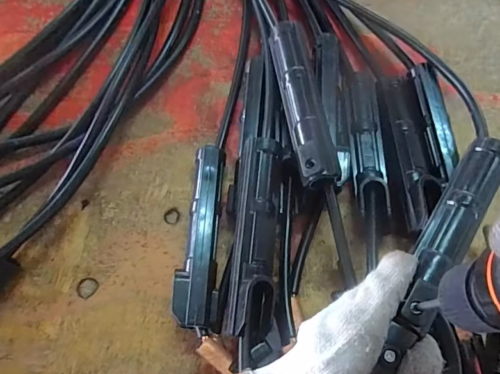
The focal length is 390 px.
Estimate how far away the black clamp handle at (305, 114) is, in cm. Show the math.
Opposite edges: (280, 21), (323, 185)
Actual size ~ 14.5 cm
Size in the image = sqrt((323 - 280)**2 + (185 - 21)**2) = 170 px
Distance from the camera = focal length * actual size / size in the image = 390 * 14.5 / 170 = 33.3 cm
